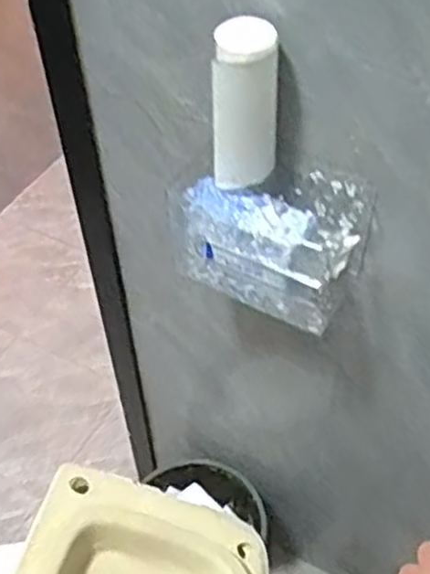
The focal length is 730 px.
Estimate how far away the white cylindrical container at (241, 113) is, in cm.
61.6
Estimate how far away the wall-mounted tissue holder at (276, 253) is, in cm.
70.1
